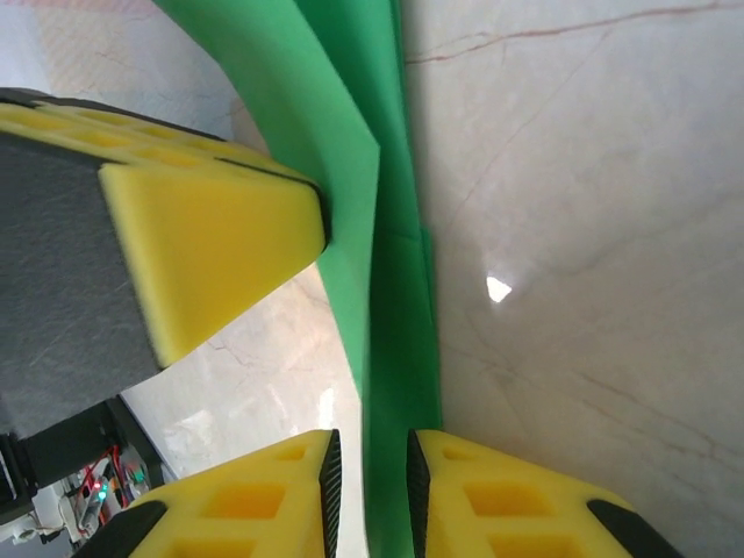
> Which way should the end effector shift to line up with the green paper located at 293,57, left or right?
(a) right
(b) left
(b)
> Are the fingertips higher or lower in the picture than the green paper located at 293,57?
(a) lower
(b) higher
(a)
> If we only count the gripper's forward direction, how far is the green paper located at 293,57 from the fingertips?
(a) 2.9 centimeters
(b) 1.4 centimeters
(a)
